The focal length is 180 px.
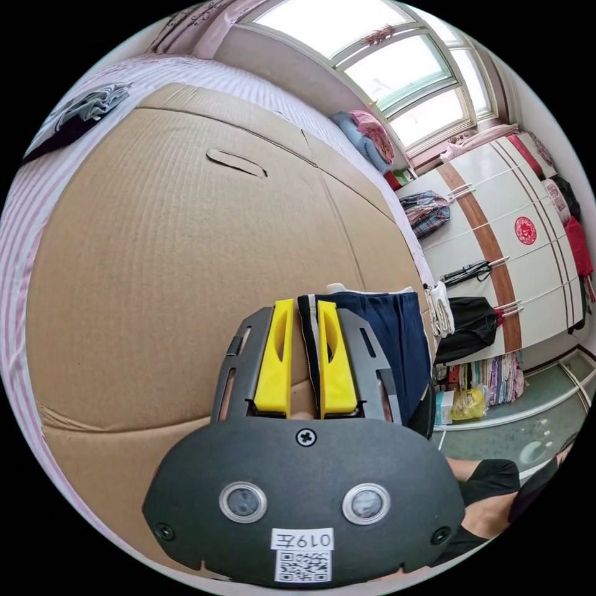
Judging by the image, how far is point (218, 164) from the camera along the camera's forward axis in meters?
0.30

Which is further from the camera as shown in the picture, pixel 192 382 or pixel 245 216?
pixel 245 216

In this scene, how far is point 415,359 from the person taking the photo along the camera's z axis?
63.4 centimetres

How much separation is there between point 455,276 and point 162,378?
369.6 cm

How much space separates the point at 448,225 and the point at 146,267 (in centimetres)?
391.8

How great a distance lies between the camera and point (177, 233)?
21.5 cm

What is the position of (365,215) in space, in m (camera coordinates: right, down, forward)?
(0.337, -0.445, 0.792)

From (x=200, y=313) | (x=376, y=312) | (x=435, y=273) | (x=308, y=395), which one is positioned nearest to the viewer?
(x=200, y=313)

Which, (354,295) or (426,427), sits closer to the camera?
(354,295)

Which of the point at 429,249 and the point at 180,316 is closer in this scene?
the point at 180,316

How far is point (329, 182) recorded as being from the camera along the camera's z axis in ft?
2.12

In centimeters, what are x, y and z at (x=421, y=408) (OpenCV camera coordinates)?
(71.3, 62.1, 75.9)

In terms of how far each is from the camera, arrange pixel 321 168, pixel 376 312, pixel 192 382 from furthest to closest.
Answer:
1. pixel 321 168
2. pixel 376 312
3. pixel 192 382

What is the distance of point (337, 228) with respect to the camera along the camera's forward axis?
0.53 metres

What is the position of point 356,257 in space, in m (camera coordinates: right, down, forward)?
(0.189, -0.148, 0.553)

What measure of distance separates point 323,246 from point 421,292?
1.03 meters

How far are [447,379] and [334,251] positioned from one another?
4238 millimetres

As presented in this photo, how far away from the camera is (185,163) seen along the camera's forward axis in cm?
24.3

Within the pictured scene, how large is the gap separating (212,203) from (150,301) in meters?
0.21

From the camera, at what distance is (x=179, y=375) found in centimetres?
17.0

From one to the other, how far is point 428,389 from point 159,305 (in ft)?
4.14

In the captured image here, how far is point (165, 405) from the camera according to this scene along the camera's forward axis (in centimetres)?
14.6

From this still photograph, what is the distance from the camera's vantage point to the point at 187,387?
172 mm
